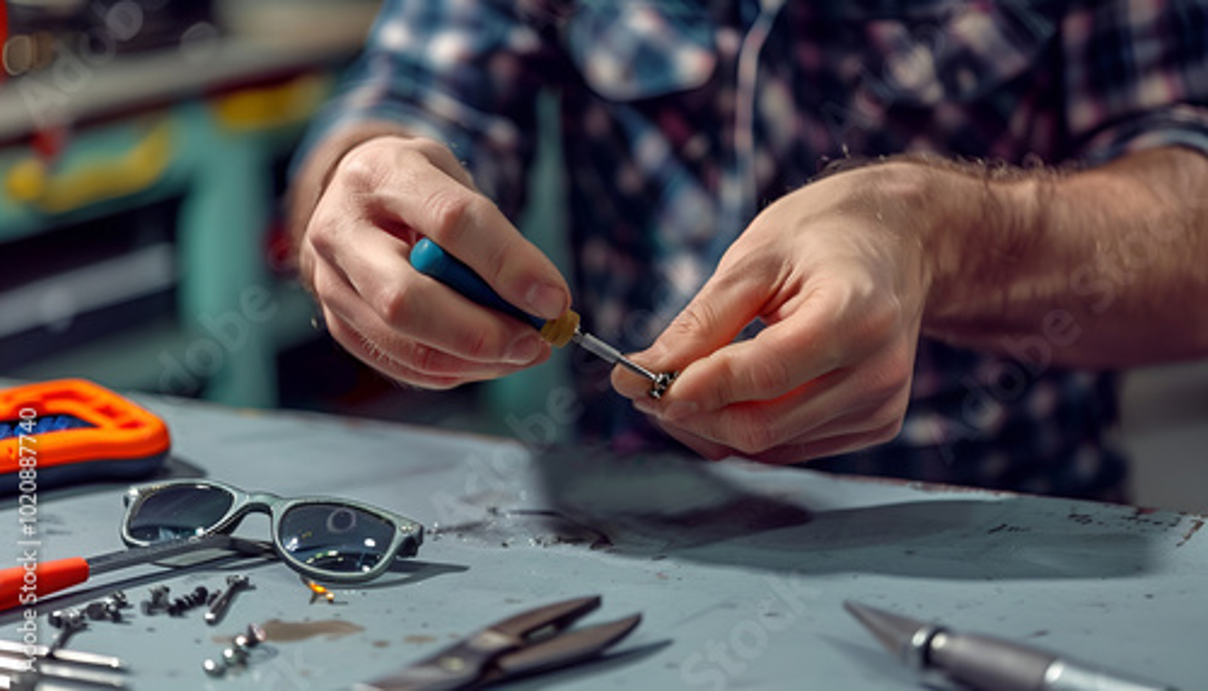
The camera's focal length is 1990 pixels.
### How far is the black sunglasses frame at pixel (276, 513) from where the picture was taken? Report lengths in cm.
86.0

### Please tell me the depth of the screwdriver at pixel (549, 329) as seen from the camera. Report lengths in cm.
89.2

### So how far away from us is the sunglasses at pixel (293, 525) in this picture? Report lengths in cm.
85.3

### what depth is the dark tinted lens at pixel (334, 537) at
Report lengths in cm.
84.3

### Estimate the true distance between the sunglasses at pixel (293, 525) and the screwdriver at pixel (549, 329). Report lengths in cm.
14.3

